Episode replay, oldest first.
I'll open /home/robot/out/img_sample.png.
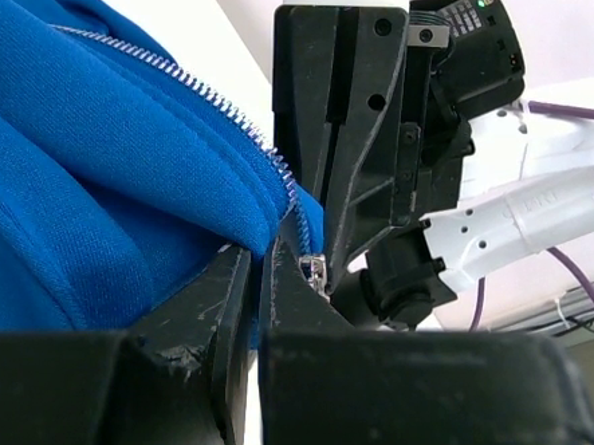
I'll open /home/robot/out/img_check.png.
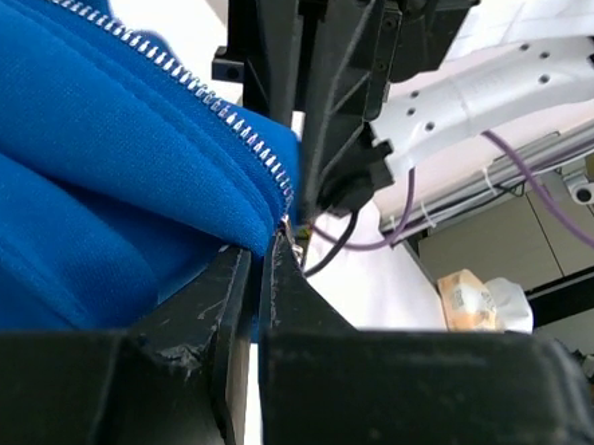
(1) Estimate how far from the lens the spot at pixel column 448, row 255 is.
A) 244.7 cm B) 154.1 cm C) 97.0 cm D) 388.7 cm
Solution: D)
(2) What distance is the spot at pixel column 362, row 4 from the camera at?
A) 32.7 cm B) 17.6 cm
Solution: B)
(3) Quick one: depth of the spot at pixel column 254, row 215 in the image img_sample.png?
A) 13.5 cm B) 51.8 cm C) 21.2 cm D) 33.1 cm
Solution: A)
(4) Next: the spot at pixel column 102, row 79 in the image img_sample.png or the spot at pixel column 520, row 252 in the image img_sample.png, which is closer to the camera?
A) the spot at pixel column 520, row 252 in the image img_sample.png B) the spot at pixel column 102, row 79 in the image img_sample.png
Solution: B)
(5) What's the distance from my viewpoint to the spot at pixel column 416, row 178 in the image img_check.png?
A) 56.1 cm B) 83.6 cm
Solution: B)
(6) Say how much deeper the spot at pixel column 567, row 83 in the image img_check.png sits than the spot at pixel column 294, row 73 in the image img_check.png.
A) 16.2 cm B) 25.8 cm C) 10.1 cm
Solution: B)
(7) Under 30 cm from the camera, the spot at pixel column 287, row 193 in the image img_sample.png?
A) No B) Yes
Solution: B)
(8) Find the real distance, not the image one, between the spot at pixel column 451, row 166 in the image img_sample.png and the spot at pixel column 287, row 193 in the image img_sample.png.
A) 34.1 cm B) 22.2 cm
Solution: B)
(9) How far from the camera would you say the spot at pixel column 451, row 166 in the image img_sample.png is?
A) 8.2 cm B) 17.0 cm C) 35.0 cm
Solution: C)
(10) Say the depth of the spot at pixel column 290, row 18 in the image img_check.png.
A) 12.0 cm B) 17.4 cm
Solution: B)
